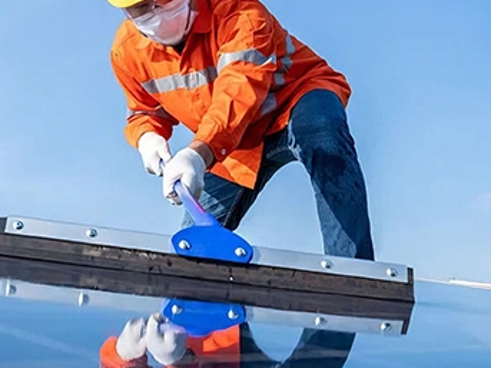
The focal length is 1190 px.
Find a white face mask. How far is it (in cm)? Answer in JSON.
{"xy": [168, 22], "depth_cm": 328.6}
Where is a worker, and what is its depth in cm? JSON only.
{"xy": [226, 89], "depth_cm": 309.5}
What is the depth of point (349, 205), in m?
3.24
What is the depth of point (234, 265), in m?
2.79
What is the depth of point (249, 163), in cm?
355.9
